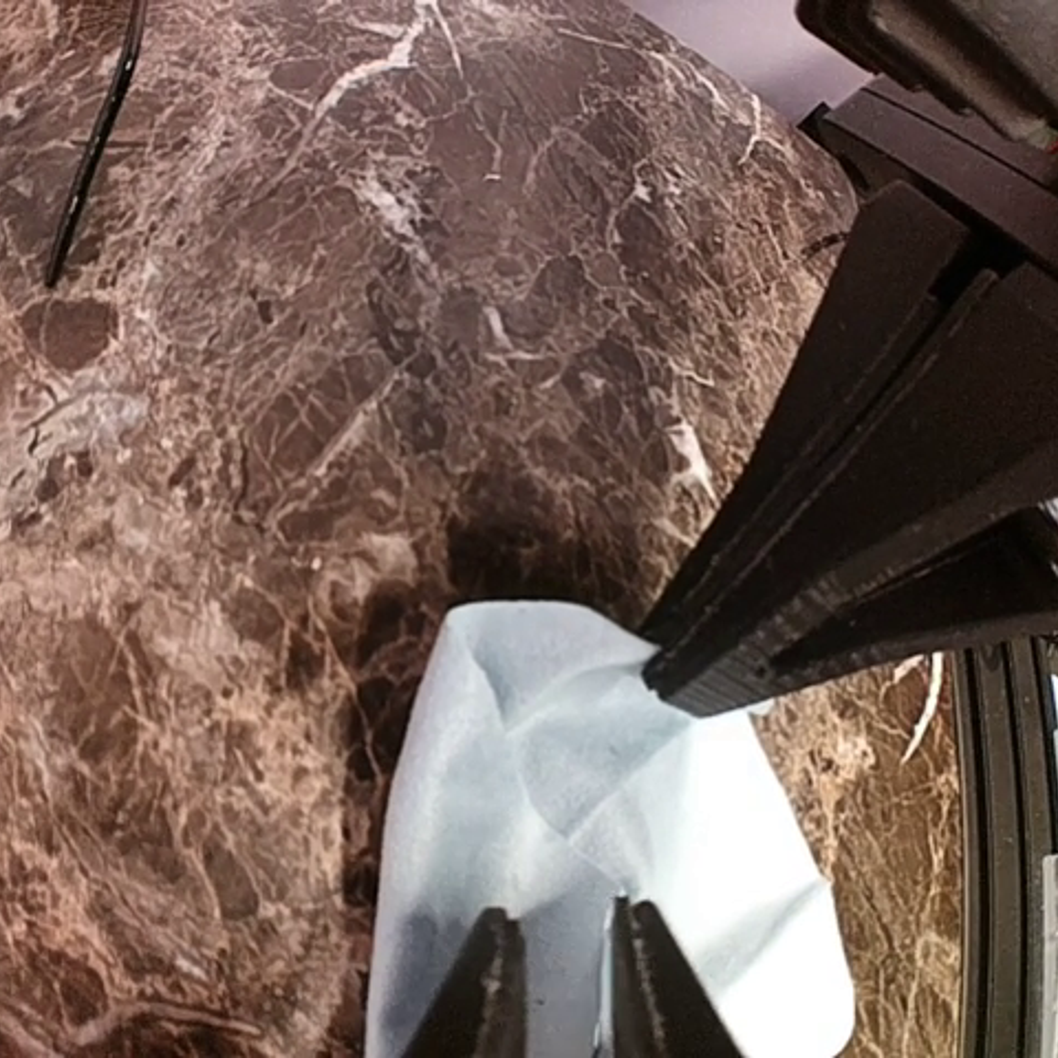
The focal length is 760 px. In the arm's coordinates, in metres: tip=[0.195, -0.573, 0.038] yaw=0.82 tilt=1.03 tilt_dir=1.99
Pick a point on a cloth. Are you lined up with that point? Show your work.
Cloth: at (554, 794)
Spot straight below the gripper: (499, 928)
Error right in the picture ≈ 0.008 m
Error up in the picture ≈ 0.022 m
Picture right, in the arm's axes = (cos(yaw), sin(yaw)) = (cos(0.82), sin(0.82)) = (0.682, 0.731)
Picture up, in the arm's axes = (-sin(yaw), cos(yaw)) = (-0.731, 0.682)
Move = error right × picture right + error up × picture up = 0.008 × (0.682, 0.731) + 0.022 × (-0.731, 0.682) = (-0.011, 0.021) m
Target = tip + move = (0.195, -0.573) + (-0.011, 0.021) = (0.184, -0.552) m
Length of the move = √((-0.011)² + 0.021²) = 0.024 m
Lined up (within 0.02 m)? 0.024 ≥ 0.02, so no
